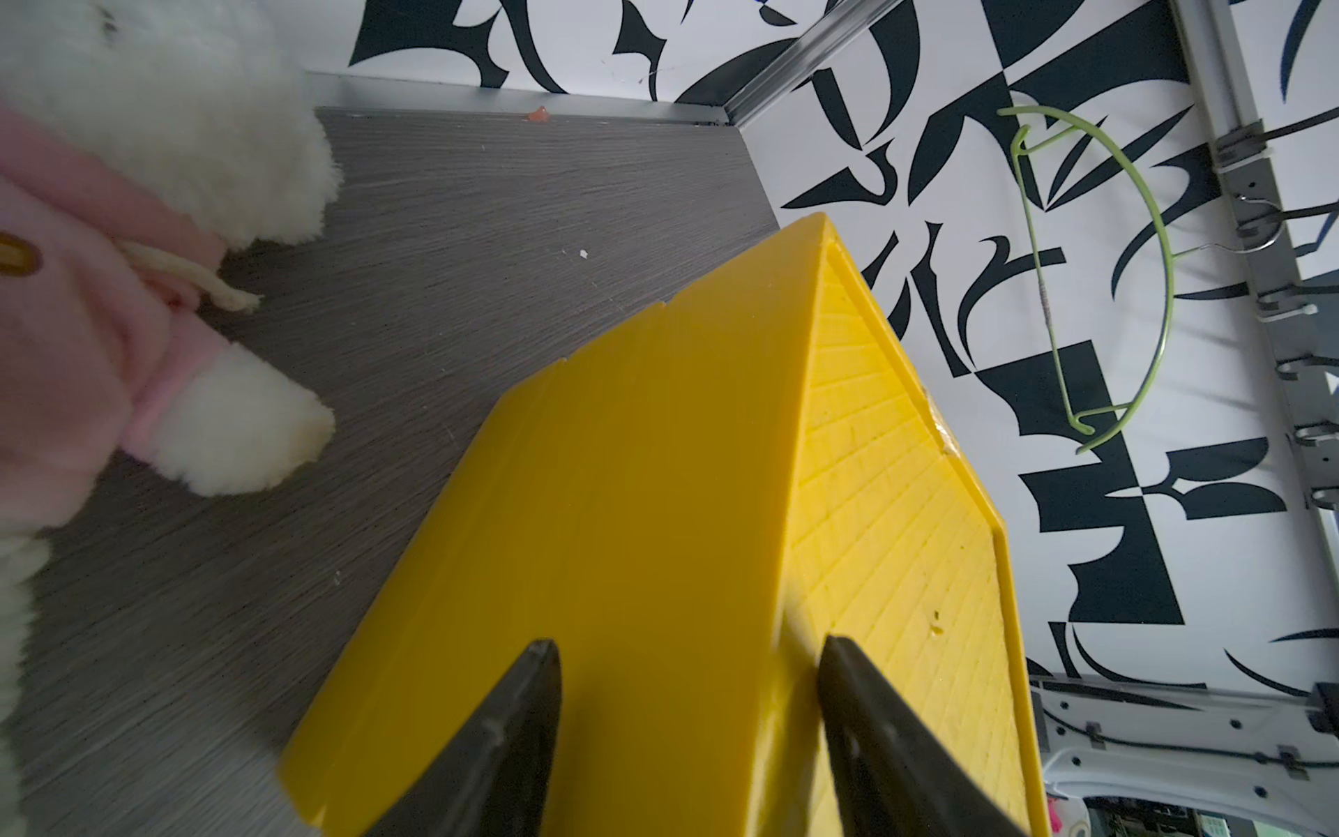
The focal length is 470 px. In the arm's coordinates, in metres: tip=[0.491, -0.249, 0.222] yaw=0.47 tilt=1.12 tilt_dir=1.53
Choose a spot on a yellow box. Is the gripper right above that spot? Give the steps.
Yellow box: at (708, 498)
Where the gripper would land: (682, 667)
Gap right in the picture ≈ 0.004 m
Gap up in the picture ≈ 0.033 m
Picture right, in the arm's axes = (cos(yaw), sin(yaw)) = (cos(0.47), sin(0.47)) = (0.892, 0.453)
Picture up, in the arm's axes = (-sin(yaw), cos(yaw)) = (-0.453, 0.892)
Move = gap right * picture right + gap up * picture up = 0.004 * (0.892, 0.453) + 0.033 * (-0.453, 0.892) = (-0.011, 0.031) m
Goal = tip + move = (0.491, -0.249) + (-0.011, 0.031) = (0.480, -0.218) m
Distance to move = sqrt((-0.011)^2 + 0.031^2) = 0.033 m
Lined up (within 0.02 m)? 0.033 >= 0.02, so no
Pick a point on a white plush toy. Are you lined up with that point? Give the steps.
White plush toy: at (164, 152)
Where the gripper would land: (682, 667)
Gap right in the picture ≈ -0.118 m
Gap up in the picture ≈ 0.132 m
Picture right, in the arm's axes = (cos(yaw), sin(yaw)) = (cos(0.47), sin(0.47)) = (0.892, 0.453)
Picture up, in the arm's axes = (-sin(yaw), cos(yaw)) = (-0.453, 0.892)
Move = gap right * picture right + gap up * picture up = -0.118 * (0.892, 0.453) + 0.132 * (-0.453, 0.892) = (-0.165, 0.064) m
Goal = tip + move = (0.491, -0.249) + (-0.165, 0.064) = (0.326, -0.185) m
Distance to move = sqrt((-0.165)^2 + 0.064^2) = 0.177 m
Lined up (within 0.02 m)? 0.177 >= 0.02, so no
